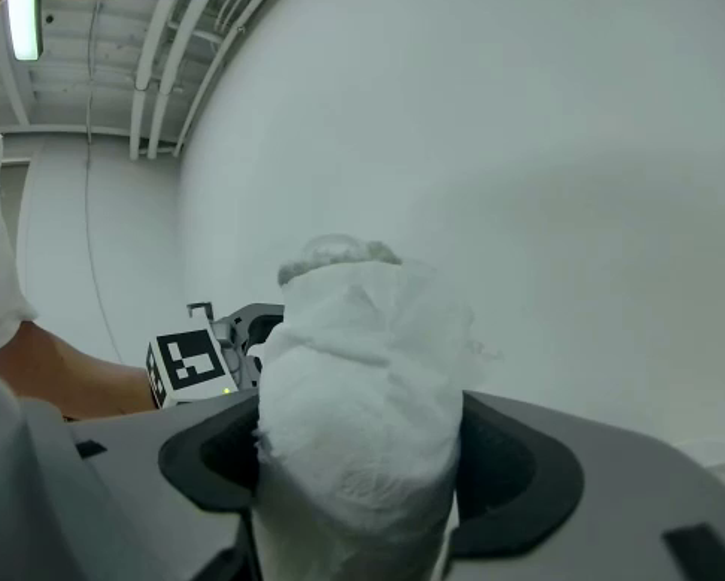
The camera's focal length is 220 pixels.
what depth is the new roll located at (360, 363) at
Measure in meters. 0.065
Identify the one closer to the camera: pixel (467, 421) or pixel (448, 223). pixel (467, 421)
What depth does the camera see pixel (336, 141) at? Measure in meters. 0.386
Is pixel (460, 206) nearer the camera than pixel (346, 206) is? yes
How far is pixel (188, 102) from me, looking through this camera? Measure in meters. 1.303
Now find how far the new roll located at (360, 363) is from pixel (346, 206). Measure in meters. 0.367
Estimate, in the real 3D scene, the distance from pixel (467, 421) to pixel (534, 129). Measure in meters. 0.311
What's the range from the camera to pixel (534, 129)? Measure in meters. 0.189
